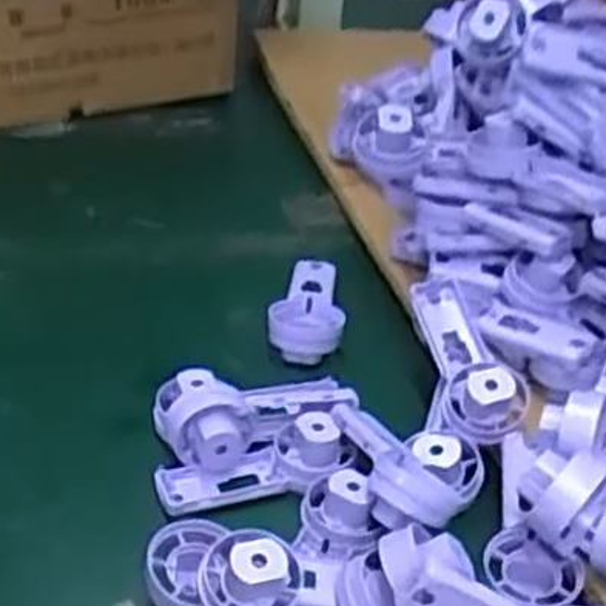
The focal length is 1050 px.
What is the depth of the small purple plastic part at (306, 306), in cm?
58.2
